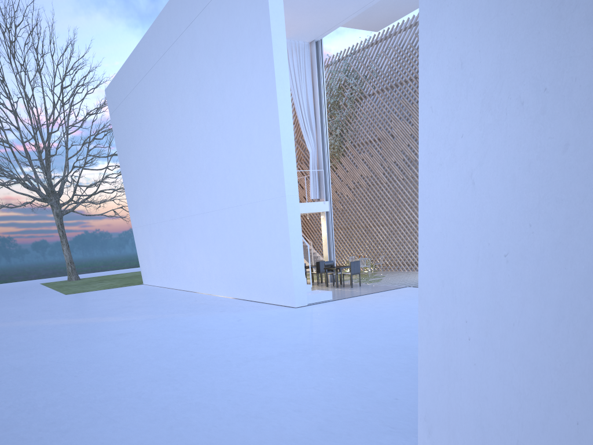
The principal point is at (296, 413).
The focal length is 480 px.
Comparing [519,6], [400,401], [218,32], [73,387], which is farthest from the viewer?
[218,32]

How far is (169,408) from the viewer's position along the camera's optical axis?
10.0 ft

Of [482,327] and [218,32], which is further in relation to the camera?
[218,32]

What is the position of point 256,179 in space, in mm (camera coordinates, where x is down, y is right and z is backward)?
(-3167, -543, -6430)

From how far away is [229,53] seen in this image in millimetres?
6164

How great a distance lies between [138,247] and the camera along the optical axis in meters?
12.1

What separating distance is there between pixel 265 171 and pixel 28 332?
3.88 m

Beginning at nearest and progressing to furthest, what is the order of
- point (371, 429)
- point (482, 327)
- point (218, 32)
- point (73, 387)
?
point (482, 327), point (371, 429), point (73, 387), point (218, 32)

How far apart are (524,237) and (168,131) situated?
8.89 meters

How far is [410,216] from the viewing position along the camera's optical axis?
9162 millimetres

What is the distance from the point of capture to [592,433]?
4.66 feet

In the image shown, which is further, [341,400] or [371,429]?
[341,400]

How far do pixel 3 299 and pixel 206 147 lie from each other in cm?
767

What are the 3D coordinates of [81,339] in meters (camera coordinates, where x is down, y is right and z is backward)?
(-0.90, -2.57, -5.70)

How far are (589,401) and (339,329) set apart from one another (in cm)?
360

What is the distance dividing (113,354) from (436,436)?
147 inches

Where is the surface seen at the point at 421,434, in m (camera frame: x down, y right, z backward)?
(0.09, 0.54, -2.06)

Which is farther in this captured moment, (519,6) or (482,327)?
(482,327)

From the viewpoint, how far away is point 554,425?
152 cm

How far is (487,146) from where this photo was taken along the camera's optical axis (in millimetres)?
1461

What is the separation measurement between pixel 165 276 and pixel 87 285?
4445 mm

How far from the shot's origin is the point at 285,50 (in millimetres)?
5476

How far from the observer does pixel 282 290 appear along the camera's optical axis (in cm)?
662
